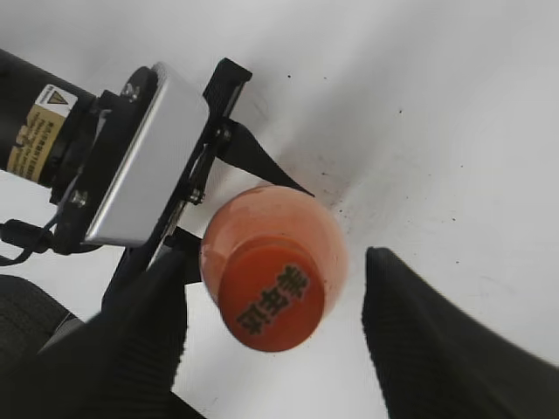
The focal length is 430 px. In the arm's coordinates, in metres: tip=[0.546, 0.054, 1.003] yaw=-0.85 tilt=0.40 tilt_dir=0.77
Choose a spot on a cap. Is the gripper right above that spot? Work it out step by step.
Cap: pixel (272, 298)
Where the gripper would land: (277, 283)
Gap right in the picture: about -0.001 m
Gap up in the picture: about -0.002 m
Picture right, in the arm's axes = (cos(yaw), sin(yaw)) = (cos(-0.85), sin(-0.85)) = (0.660, -0.751)
Picture up, in the arm's axes = (-sin(yaw), cos(yaw)) = (0.751, 0.660)
Move = gap right * picture right + gap up * picture up = -0.001 * (0.660, -0.751) + (-0.002) * (0.751, 0.660) = (-0.002, -0.001) m
New position = tip + move = (0.546, 0.054) + (-0.002, -0.001) = (0.544, 0.053) m
Distance to move = sqrt((-0.002)^2 + (-0.001)^2) = 0.002 m
Lined up (within 0.02 m)? 0.002 < 0.02, so yes
